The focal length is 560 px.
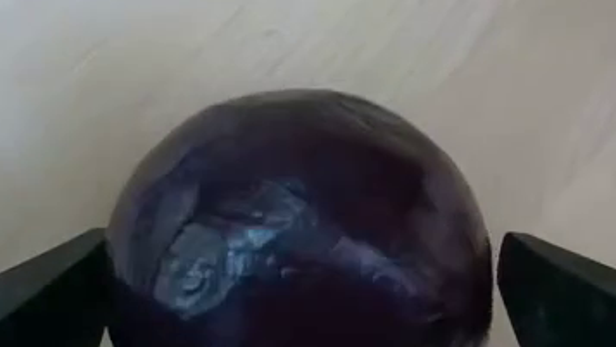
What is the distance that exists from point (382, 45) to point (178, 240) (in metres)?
0.074

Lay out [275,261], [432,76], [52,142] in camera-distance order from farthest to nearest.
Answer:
[432,76]
[52,142]
[275,261]

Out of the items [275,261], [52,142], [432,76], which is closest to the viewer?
[275,261]

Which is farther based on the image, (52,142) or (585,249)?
(585,249)

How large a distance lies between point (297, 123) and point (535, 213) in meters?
0.092

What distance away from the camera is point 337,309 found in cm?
8.1

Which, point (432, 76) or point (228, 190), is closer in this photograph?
point (228, 190)

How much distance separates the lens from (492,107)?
14.6 cm

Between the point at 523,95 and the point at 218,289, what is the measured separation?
0.103 m

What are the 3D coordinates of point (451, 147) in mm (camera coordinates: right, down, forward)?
(35, -6, 143)

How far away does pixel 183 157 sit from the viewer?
87 millimetres

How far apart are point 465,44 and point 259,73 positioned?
53 millimetres

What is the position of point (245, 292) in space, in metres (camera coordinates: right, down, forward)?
(-0.009, 0.017, 0.079)

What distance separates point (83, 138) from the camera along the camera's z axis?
110 millimetres

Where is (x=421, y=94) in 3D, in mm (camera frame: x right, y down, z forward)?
(27, -19, 138)

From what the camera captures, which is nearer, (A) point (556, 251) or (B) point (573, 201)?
(A) point (556, 251)

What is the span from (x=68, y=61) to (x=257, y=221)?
5.7cm

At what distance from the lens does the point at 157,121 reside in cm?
11.5

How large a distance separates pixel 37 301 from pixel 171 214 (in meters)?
0.023

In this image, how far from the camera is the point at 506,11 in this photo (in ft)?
0.470

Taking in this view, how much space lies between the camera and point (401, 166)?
9.0cm

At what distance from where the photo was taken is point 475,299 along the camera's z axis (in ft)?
0.305

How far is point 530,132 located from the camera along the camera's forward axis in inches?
5.94
